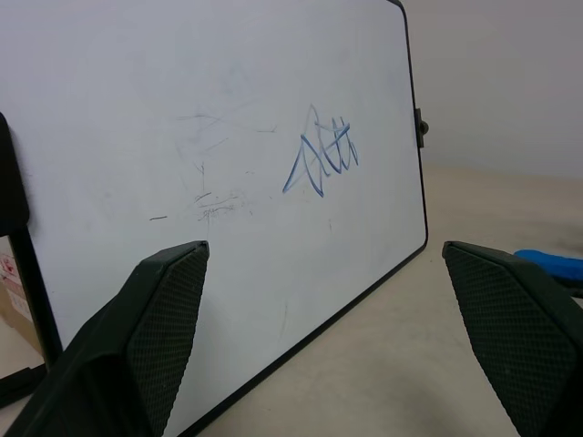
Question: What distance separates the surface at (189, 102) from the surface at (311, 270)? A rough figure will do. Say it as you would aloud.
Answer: Ten centimetres.

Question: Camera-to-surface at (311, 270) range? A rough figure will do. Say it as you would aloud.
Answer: Nineteen centimetres.

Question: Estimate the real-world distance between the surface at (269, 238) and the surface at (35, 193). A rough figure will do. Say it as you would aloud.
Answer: Nine centimetres.

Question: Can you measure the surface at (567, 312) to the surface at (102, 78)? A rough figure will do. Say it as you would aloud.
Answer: Fourteen centimetres.

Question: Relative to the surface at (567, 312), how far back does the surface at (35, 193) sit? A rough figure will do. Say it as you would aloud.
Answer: Four centimetres.

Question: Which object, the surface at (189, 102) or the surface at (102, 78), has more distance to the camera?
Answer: The surface at (189, 102).

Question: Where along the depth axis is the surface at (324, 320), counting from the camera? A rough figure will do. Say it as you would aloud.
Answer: Twenty centimetres.

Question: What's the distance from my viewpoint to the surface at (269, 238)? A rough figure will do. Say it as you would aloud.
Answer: Seventeen centimetres.

